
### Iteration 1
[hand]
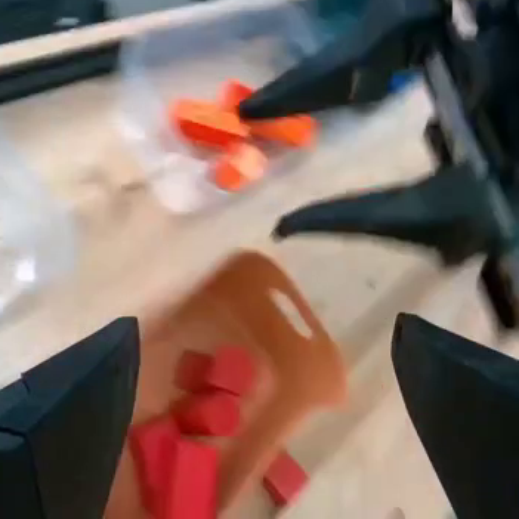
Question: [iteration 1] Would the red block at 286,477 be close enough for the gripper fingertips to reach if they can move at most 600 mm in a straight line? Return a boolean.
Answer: True


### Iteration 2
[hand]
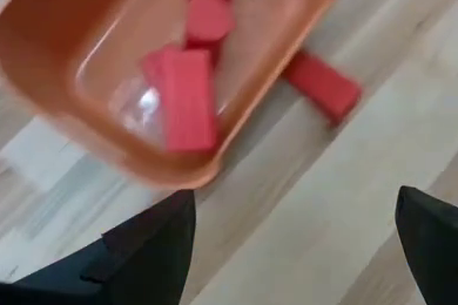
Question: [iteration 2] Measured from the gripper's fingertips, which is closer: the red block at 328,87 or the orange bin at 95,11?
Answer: red block

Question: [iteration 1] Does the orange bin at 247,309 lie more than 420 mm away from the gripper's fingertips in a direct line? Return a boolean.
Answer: False

